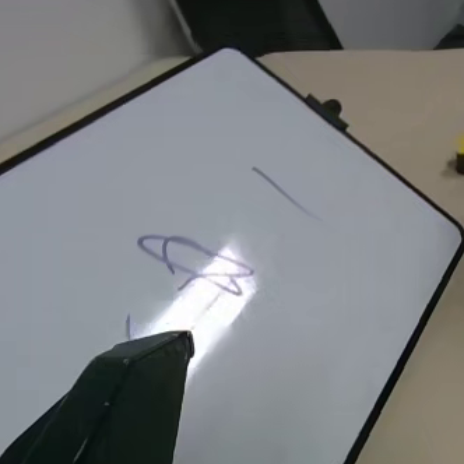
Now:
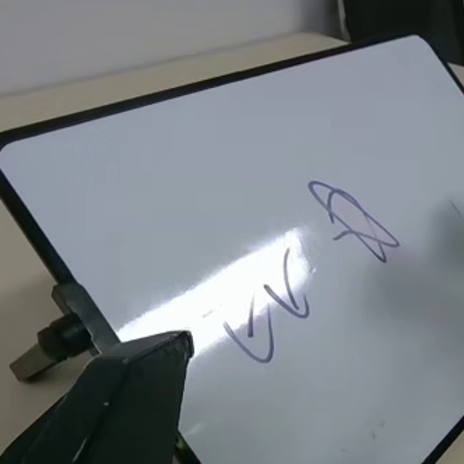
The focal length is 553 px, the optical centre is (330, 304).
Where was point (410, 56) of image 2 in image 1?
[229, 71]
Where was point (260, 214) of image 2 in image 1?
[89, 291]
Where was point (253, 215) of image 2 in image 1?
[81, 295]
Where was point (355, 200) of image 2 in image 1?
[195, 242]
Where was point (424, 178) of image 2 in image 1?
[267, 193]
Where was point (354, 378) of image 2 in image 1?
[234, 428]
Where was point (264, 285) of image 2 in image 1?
hidden
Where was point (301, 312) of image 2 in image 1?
hidden
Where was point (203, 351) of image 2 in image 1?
hidden
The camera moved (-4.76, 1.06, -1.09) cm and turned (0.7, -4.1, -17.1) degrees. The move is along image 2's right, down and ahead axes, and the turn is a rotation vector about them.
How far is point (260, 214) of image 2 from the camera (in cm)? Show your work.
Same point in image 1: (89, 291)
Lens distortion: small
Without the rotation = (89, 291) rotated by (-0.7, 4.1, 17.1) degrees = (147, 235)
Disparity in x = 147 − 260 = -113 px
Pixels from centre = 147 − 330 = -183 px
Depth = (focal length × move right − pixels from centre × move ahead) / disparity = (553 × (-4.76) − (-183) × (-1.09)) / (-113) = (-2632.28 − 199.47) / (-113) = -2831.75 / (-113) = 25.1 cm
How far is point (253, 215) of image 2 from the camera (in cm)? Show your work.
Same point in image 1: (81, 295)
Lens distortion: small
Without the rotation = (81, 295) rotated by (-0.7, 4.1, 17.1) degrees = (139, 237)
Disparity in x = 139 − 253 = -114 px
Pixels from centre = 139 − 330 = -191 px
Depth = (focal length × move right − pixels from centre × move ahead) / disparity = (553 × (-4.76) − (-191) × (-1.09)) / (-114) = (-2632.28 − 208.19) / (-114) = -2840.47 / (-114) = 24.9 cm
